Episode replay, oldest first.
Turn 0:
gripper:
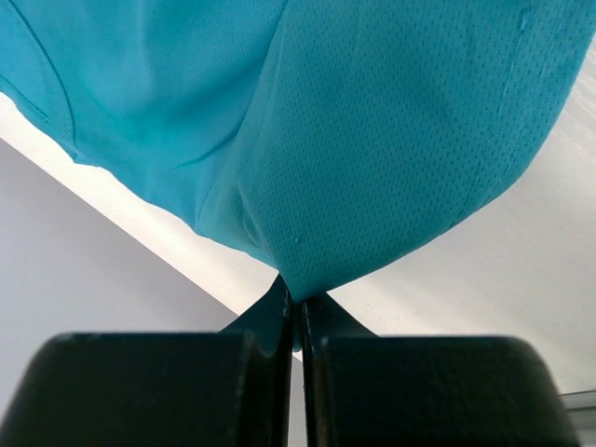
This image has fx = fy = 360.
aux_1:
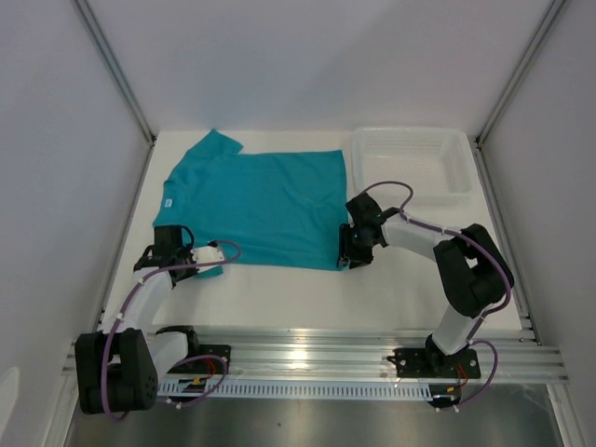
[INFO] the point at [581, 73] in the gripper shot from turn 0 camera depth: 0.092 metres
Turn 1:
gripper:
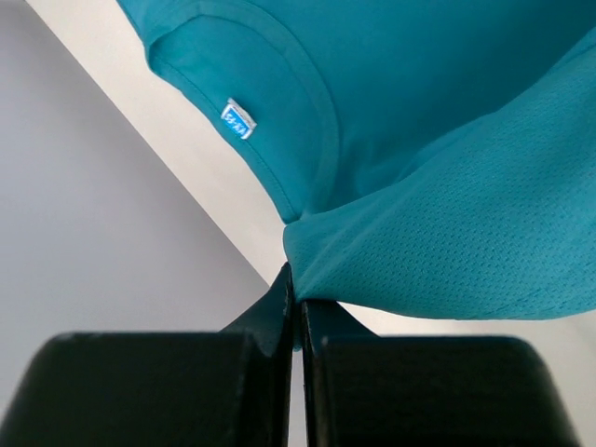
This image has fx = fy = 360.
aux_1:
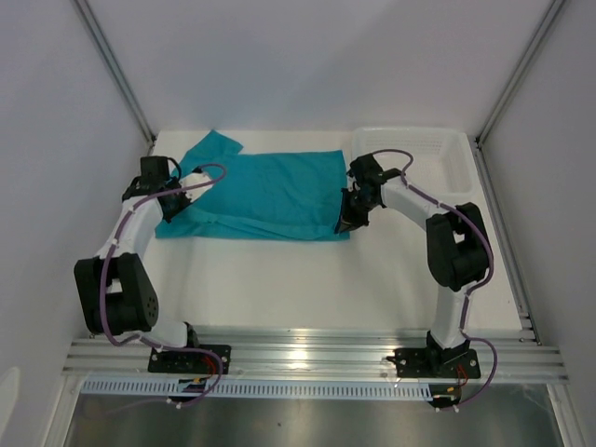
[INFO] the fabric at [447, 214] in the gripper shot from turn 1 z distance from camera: 0.104 metres
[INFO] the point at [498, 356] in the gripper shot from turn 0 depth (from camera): 0.033 metres
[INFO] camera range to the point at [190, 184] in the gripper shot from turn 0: 0.198 metres
